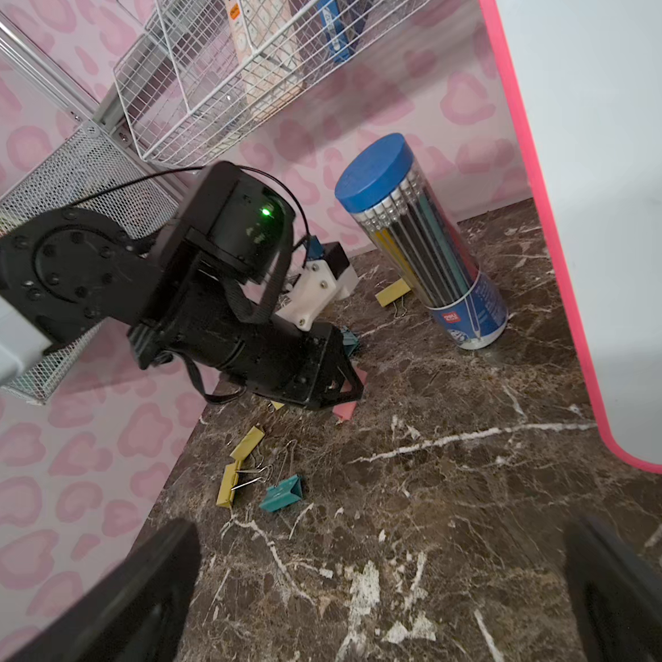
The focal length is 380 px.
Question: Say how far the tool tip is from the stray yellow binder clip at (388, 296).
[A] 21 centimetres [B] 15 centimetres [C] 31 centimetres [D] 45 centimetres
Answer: [D]

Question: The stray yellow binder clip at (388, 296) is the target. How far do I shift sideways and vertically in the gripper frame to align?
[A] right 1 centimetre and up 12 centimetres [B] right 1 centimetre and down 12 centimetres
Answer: [B]

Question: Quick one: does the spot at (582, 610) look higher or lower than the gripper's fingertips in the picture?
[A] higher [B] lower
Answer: [B]

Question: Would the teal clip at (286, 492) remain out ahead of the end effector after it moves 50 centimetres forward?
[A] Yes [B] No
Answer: [B]

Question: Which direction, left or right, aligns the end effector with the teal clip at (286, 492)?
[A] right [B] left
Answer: [B]

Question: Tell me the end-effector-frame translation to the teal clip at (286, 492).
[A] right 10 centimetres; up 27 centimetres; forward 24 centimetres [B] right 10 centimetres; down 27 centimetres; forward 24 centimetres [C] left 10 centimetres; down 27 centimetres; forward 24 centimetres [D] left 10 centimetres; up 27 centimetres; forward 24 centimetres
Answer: [C]

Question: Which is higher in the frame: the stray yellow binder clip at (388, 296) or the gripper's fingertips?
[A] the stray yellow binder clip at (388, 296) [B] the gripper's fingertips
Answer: [A]

